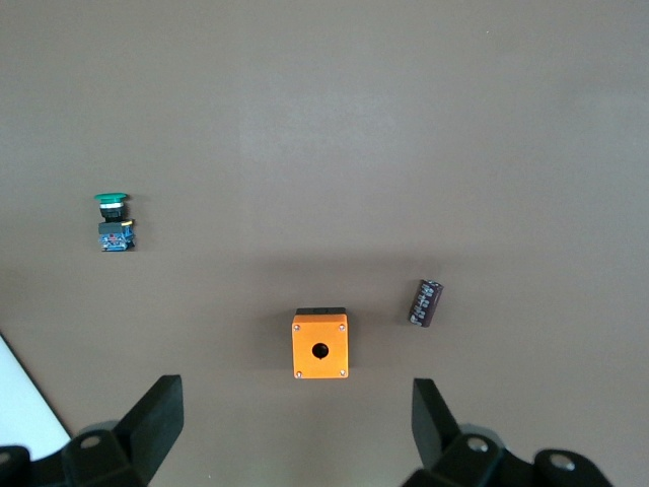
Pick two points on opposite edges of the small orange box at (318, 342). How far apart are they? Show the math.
True span ≈ 7.2 cm
Opposite edges: (292, 343), (347, 342)
Span in pixels = √((347 − 292)² + (343 − 342)²) = 55 px
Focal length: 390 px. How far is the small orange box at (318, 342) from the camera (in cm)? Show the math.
Depth = focal length × true span / span in pixels = 390 × 7.2 / 55 = 51.1 cm
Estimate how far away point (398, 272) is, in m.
0.559
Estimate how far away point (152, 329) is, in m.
0.582
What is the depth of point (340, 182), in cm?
53.9
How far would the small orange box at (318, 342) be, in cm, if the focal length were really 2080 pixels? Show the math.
Depth = focal length × true span / span in pixels = 2080 × 7.2 / 55 = 272.3 cm
